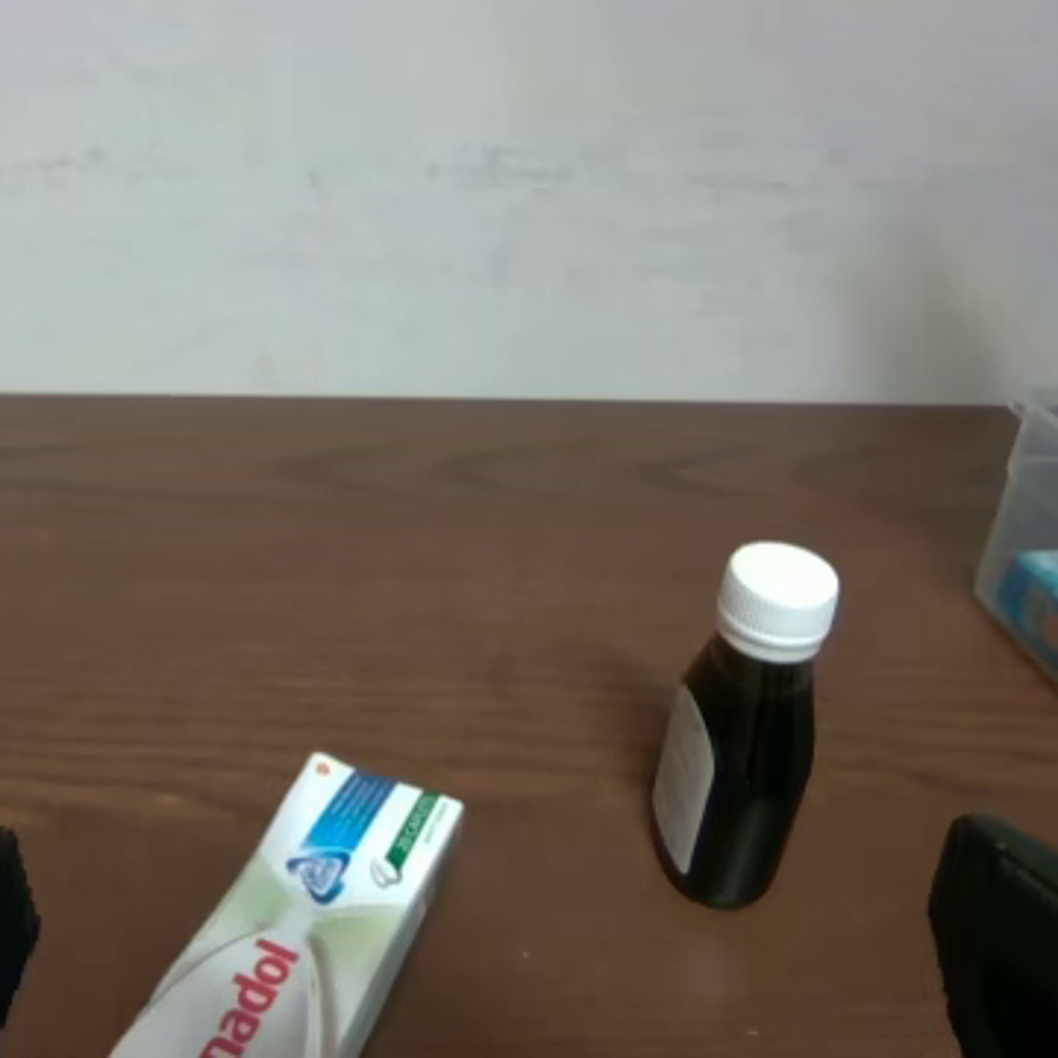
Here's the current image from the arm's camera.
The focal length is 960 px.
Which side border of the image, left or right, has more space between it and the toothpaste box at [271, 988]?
right
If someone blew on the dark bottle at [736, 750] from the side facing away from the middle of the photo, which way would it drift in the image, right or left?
left
